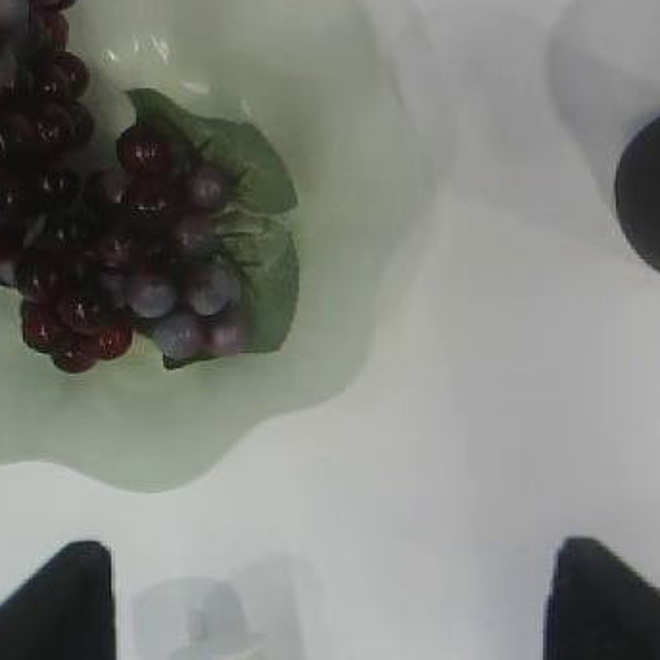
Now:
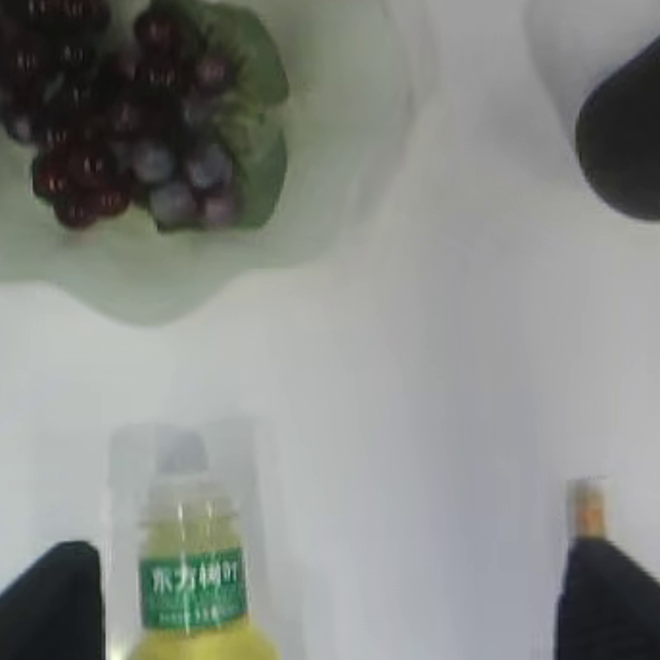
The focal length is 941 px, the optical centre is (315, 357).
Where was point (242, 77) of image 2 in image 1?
[243, 187]
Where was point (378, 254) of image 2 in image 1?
[412, 356]
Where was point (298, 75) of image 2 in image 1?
[306, 172]
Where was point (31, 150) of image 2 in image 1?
[17, 296]
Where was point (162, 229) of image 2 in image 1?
[169, 364]
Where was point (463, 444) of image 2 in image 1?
[525, 561]
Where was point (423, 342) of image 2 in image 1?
[470, 450]
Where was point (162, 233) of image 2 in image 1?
[169, 368]
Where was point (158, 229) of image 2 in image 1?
[165, 364]
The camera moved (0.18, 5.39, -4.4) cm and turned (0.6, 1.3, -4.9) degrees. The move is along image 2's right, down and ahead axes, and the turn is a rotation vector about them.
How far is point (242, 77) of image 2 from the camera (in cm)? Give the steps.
In image 1: (243, 187)
Lens distortion: small
With the camera's turn undone = (243, 187) rotated by (-0.6, -1.3, 4.9) degrees = (236, 190)
Disparity in y = 190 - 77 = 113 px
Pixels from centre = 190 - 357 = -167 px
Depth = (focal length × move down - pixels from centre × move ahead) / disparity = (941 × 5.39 - (-167) × (-4.4)) / 113 = (5071.99 - 734.8) / 113 = 4337.19 / 113 = 38.4 cm
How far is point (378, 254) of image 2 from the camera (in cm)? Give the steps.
In image 1: (412, 356)
Lens distortion: small
With the camera's turn undone = (412, 356) rotated by (-0.6, -1.3, 4.9) degrees = (390, 373)
Disparity in y = 373 - 254 = 119 px
Pixels from centre = 373 - 357 = 16 px
Depth = (focal length × move down - pixels from centre × move ahead) / disparity = (941 × 5.39 - 16 × (-4.4)) / 119 = (5071.99 - (-70.4)) / 119 = 5142.39 / 119 = 43.2 cm
